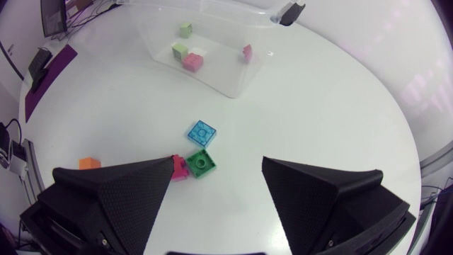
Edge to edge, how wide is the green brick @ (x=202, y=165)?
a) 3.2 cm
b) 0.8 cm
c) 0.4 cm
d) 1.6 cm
a

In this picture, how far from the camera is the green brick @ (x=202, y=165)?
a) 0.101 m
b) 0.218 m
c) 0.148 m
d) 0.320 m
b

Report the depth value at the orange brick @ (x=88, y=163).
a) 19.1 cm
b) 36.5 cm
a

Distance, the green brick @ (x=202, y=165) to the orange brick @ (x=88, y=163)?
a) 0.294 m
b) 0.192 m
b

